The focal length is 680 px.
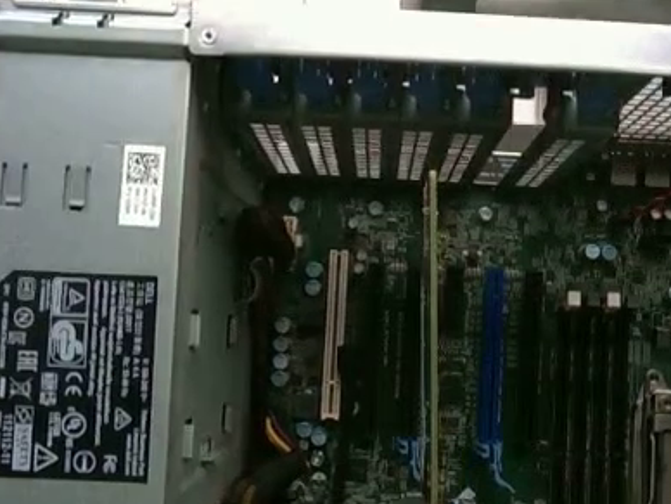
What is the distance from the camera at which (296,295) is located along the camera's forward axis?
14.25 inches

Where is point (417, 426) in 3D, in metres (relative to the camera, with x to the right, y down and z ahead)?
(0.043, 0.091, 0.349)

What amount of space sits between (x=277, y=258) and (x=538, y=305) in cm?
14.1

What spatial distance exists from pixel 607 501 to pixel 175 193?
268 mm

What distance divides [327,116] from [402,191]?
4.45 inches

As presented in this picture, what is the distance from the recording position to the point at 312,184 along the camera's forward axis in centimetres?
37.0

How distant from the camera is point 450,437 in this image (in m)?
0.349

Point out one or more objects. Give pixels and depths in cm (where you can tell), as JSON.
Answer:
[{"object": "ram", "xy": [434, 359]}, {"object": "grey power supply", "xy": [73, 328], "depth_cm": 21.9}]

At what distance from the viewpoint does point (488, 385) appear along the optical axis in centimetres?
34.4

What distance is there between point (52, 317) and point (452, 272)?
205 millimetres

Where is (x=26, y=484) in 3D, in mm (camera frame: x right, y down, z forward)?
(-96, 72, 214)

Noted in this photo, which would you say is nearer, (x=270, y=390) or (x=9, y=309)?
(x=9, y=309)

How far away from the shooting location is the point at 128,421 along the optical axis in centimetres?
21.5

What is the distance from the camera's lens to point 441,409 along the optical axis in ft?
1.151

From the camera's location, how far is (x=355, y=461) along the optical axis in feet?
1.150

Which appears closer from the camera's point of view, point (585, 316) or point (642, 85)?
point (642, 85)

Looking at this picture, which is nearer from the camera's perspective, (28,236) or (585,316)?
(28,236)

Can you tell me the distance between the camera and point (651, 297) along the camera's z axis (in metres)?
0.351
